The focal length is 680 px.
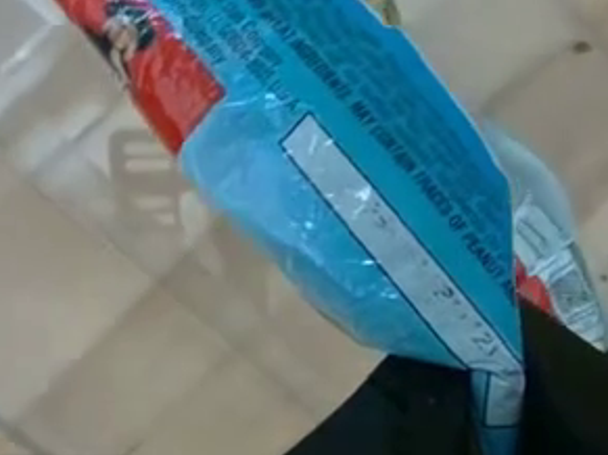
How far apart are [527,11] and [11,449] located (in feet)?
0.67

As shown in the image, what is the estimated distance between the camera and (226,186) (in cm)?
8.7

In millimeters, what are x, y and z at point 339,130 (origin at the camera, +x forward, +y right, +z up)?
(82, 5, 12)

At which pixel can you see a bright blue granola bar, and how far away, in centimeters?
(320, 182), 8.2 centimeters

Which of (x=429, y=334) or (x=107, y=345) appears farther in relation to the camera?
(x=107, y=345)

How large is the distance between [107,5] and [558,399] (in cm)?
7.2

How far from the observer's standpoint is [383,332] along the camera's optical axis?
83 mm

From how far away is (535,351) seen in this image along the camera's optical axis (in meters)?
0.08

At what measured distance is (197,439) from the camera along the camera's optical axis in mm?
219

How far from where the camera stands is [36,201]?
20.1 centimetres

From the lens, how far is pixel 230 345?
0.21 meters

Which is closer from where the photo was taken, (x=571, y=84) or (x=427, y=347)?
(x=427, y=347)

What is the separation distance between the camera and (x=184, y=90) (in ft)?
0.28

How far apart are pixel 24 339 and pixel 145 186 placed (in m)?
0.06

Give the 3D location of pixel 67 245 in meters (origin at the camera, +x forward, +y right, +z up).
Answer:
(0.204, -0.067, -0.005)

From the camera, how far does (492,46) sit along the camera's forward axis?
20.1 cm

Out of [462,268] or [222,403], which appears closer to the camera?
[462,268]

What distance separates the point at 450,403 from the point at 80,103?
158mm
